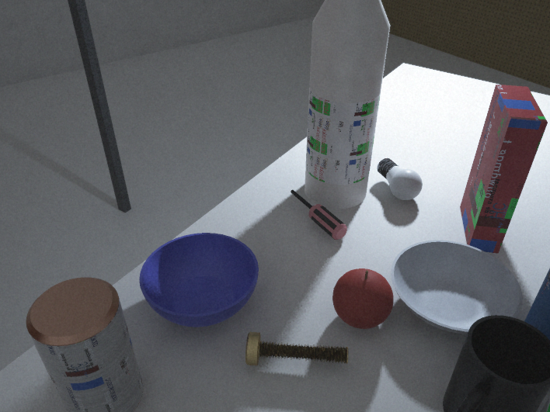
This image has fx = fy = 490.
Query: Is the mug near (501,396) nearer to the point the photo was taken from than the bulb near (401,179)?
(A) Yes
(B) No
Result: (A) Yes
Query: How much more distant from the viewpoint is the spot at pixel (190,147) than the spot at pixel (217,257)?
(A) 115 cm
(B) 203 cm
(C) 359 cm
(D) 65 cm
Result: (B) 203 cm
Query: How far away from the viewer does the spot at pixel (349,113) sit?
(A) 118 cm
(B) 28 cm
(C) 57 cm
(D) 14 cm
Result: (C) 57 cm
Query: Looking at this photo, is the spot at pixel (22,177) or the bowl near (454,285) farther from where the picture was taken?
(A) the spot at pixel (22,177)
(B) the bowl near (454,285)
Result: (A) the spot at pixel (22,177)
